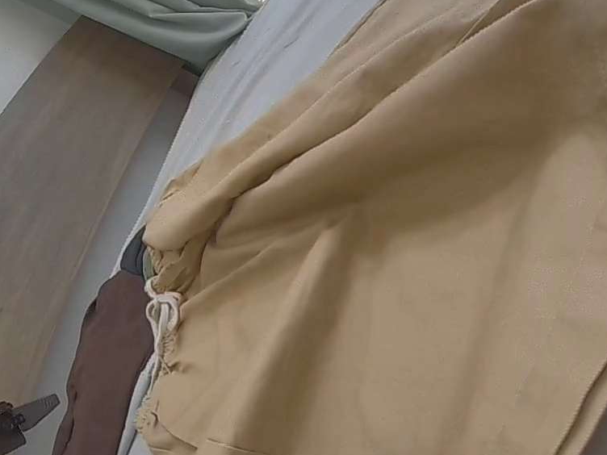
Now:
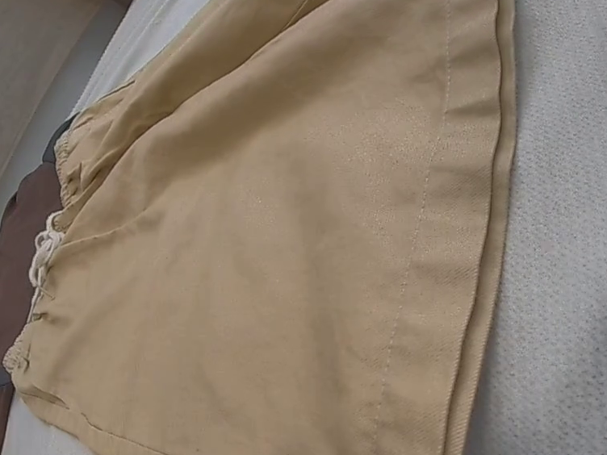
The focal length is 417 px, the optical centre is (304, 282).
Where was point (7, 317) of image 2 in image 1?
[94, 435]
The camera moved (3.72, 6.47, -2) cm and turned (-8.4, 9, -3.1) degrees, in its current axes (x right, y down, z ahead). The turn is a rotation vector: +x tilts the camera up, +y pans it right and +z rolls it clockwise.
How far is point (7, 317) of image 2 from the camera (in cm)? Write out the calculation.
Match in image 1: (94, 435)
Lens distortion: too large to triangulate
Depth: about 47.5 cm
